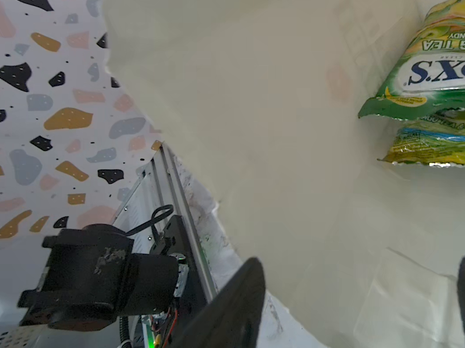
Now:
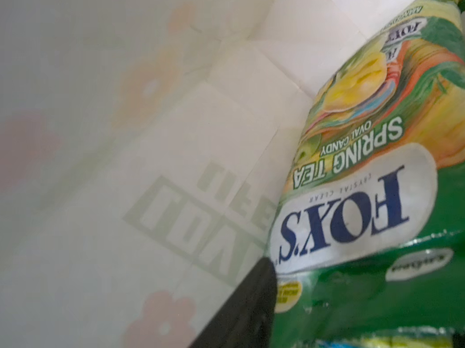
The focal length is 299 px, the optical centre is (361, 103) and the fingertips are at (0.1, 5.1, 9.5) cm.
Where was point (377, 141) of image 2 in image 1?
out of view
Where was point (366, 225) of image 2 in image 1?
out of view
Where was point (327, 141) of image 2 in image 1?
[455, 31]
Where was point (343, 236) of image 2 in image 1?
out of view
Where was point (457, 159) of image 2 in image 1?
out of view
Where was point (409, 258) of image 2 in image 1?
out of view
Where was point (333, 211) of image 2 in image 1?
[462, 65]
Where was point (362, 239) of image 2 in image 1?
out of view
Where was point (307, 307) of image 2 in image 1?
[435, 104]
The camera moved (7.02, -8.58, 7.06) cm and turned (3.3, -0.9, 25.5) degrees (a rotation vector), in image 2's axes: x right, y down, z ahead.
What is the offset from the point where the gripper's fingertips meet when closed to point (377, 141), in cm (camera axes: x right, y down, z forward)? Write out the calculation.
Same point in image 1: out of view, so can't triangulate
Depth: about 13.7 cm
Right of the camera = (x - centre x) * depth / focal length = (377 - 361) * 13.7 / 299 = 0.7 cm
Down from the camera = (y - centre y) * depth / focal length = (141 - 103) * 13.7 / 299 = 1.7 cm
From the fingertips = (right, down, depth) - fingertips = (0.7, 1.7, 13.7) - (0.1, 5.1, 9.5) = (0.6, -3.4, 4.2) cm
Between the fingers? no
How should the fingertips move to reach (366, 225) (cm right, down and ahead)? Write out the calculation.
Same point in image 1: out of view, so can't triangulate
Depth: about 11.7 cm
Right of the camera: about 0.2 cm
Down from the camera: about 4.5 cm
From the fingertips = (right, down, depth) - fingertips = (0.2, 4.5, 11.7) - (0.1, 5.1, 9.5) = (0.1, -0.6, 2.2) cm
Between the fingers? no
